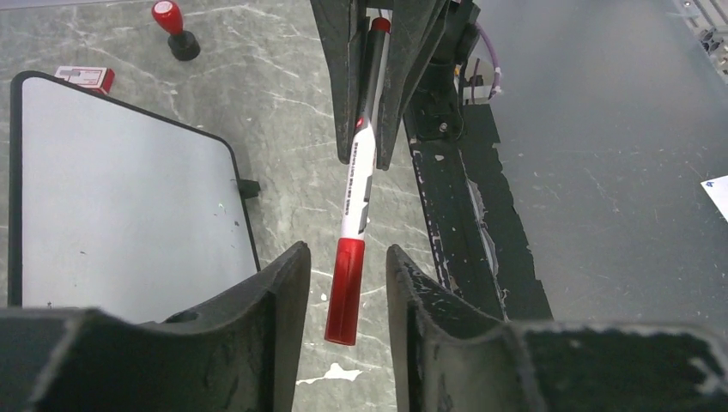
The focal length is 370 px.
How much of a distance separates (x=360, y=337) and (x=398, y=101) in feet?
1.048

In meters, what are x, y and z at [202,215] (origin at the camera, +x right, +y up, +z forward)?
(-0.163, -0.007, 0.375)

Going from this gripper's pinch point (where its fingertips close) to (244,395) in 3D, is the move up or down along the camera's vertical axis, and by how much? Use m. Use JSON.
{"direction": "down", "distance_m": 0.017}

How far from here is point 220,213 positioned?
0.397m

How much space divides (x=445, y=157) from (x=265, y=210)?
244 millimetres

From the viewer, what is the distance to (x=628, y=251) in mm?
449

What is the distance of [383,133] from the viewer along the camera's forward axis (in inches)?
5.99

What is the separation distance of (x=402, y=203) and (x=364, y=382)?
0.211m

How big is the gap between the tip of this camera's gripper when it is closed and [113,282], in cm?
22.2

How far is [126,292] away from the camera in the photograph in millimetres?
278

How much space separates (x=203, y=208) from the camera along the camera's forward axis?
381 millimetres

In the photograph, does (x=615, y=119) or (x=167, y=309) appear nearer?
(x=167, y=309)

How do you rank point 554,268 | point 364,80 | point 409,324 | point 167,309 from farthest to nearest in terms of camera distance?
point 554,268 → point 167,309 → point 364,80 → point 409,324

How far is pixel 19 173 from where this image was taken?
0.839 ft

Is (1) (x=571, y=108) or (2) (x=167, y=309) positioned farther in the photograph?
(1) (x=571, y=108)

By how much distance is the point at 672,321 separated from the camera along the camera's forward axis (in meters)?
0.418

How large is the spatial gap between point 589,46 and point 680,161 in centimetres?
22.2

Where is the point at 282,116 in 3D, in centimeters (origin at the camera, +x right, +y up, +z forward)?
(-11.2, 12.9, 51.7)

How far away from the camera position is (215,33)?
1.882ft

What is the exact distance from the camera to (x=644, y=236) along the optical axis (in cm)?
45.7

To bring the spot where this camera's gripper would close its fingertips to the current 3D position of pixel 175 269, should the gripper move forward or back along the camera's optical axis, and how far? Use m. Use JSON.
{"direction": "forward", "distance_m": 0.172}

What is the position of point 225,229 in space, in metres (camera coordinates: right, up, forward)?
(-0.146, -0.022, 0.392)

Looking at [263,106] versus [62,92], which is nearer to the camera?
[62,92]

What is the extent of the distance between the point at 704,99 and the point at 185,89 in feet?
2.510

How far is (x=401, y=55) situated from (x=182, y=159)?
1.064 feet

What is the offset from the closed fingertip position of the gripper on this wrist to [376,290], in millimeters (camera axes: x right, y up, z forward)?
(22, -77, 277)

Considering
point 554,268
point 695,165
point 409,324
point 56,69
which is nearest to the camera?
point 409,324
